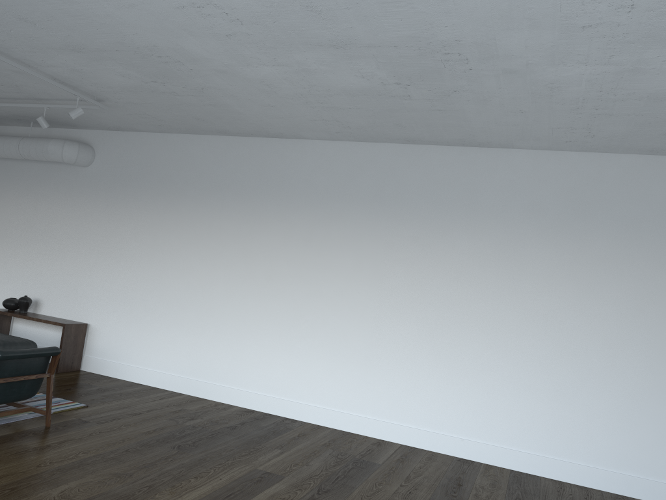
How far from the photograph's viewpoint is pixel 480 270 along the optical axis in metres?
6.01

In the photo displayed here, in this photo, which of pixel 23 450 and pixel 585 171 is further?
pixel 585 171

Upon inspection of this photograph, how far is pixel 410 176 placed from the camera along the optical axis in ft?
20.9

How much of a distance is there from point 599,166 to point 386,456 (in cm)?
353

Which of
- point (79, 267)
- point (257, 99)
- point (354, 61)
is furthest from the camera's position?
point (79, 267)

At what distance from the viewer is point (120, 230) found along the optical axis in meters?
7.62

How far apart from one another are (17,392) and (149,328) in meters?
2.50

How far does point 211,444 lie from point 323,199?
2943mm

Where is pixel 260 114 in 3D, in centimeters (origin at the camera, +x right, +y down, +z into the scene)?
(-76, -142, 604)

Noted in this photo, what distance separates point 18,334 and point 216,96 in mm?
4855

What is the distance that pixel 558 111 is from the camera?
186 inches

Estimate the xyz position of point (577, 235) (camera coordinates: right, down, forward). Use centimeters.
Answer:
(243, -15, 572)

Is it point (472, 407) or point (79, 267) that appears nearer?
point (472, 407)

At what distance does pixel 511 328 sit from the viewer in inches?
230

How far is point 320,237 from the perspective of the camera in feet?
21.8

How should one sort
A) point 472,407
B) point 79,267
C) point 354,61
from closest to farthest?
1. point 354,61
2. point 472,407
3. point 79,267

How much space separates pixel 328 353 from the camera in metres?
6.48

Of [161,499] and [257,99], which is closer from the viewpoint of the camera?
[161,499]

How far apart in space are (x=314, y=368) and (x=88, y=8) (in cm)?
420

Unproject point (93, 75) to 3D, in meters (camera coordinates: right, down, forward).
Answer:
(-2.28, -1.66, 5.49)

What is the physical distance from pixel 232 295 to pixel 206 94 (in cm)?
246

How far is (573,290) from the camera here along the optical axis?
569 cm

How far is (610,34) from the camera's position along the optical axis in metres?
3.35
